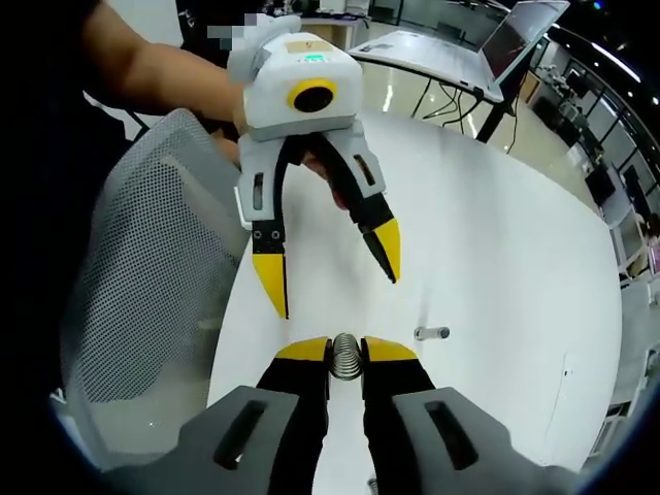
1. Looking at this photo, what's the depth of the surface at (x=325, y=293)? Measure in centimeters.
23.8
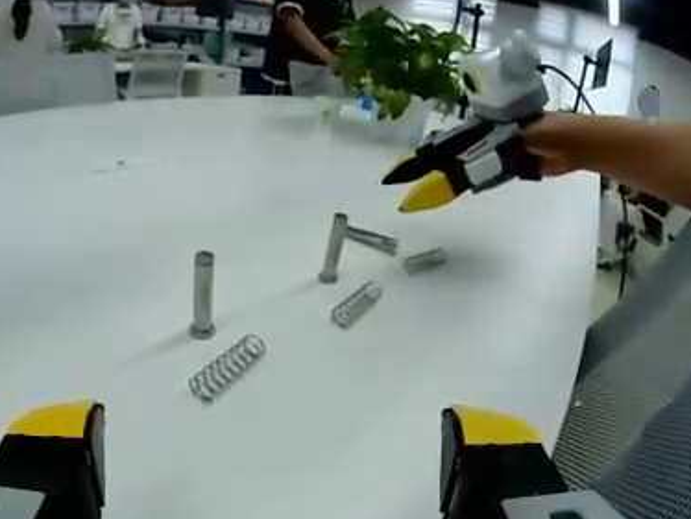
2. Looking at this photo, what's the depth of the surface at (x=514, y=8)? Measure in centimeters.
381.8
